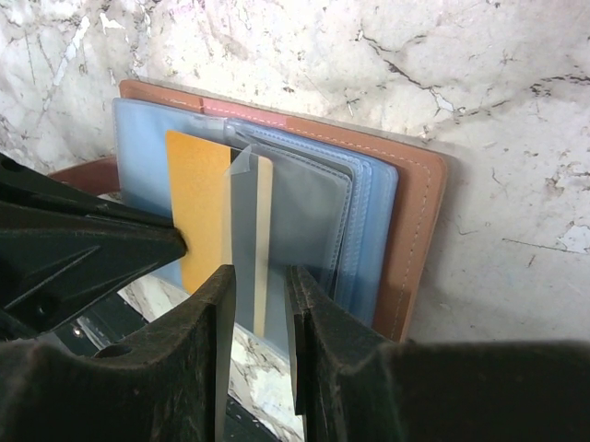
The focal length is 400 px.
Looking at this photo, is point 265,100 or point 398,151 farther from where the picture was taken?
point 265,100
Work out how far point 327,32 is from the camera's viewpoint.
Depth: 0.126m.
How far away does point 533,207 sit from the point where this was shot?
Estimated at 0.107m.
